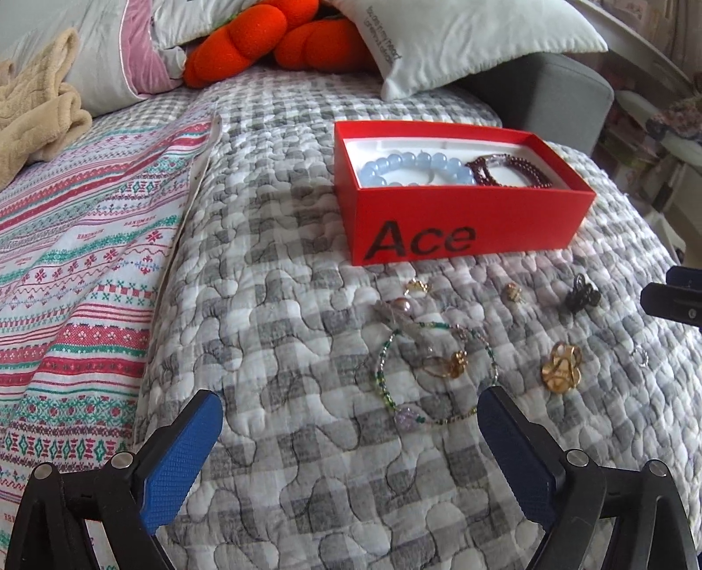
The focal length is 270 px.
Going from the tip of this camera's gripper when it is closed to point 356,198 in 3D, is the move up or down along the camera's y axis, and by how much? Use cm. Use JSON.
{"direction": "up", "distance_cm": 8.6}

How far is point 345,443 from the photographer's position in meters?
0.132

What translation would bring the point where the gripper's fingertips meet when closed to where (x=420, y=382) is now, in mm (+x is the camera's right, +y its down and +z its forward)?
(34, 8, 23)

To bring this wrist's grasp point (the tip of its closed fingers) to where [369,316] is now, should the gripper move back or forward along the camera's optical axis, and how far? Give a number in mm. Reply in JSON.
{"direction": "forward", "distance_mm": 48}

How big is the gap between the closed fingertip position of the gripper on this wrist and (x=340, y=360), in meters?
0.029

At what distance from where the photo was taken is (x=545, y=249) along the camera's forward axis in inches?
8.75

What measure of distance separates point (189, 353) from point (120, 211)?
0.266m

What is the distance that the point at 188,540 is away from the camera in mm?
100

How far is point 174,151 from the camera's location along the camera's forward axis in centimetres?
34.9

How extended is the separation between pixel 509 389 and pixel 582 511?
4.51 inches

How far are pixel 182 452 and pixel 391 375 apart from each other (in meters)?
0.104

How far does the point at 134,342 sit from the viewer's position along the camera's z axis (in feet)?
0.721

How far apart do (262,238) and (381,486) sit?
6.72 inches

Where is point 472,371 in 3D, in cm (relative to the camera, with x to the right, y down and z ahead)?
(6.3, 4.0, 15.8)

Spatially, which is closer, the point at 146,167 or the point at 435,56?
the point at 146,167

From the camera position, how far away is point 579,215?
0.640 ft

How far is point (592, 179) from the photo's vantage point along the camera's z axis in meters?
0.309

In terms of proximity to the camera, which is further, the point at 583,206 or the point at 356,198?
the point at 583,206

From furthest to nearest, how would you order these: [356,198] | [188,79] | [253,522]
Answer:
[188,79] > [356,198] > [253,522]

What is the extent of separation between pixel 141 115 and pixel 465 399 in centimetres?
76.8

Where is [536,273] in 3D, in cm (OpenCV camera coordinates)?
(13.1, -1.5, 20.5)

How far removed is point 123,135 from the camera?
0.421 meters

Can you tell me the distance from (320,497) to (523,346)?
137 mm

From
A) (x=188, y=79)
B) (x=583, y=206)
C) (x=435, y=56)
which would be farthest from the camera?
(x=188, y=79)

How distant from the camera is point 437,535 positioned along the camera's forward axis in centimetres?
10.6

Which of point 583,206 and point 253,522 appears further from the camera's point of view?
point 583,206

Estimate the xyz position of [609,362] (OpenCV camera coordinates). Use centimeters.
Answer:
(16.9, 4.4, 16.0)
